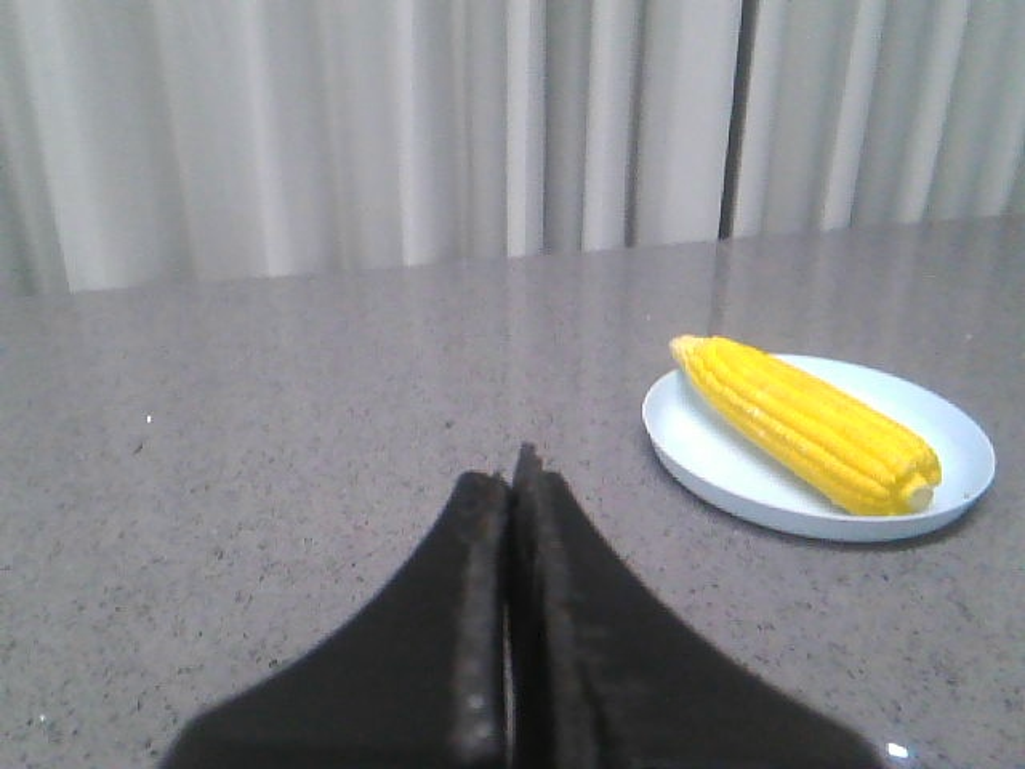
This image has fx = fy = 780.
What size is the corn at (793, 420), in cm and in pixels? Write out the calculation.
True size ≈ 17.2 cm
Opposite edges: (671, 349), (929, 500)
Size in the image = sqrt((929 - 671)^2 + (500 - 349)^2) = 299 px
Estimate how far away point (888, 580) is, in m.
0.350
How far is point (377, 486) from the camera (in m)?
0.424
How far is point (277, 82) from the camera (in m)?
0.711
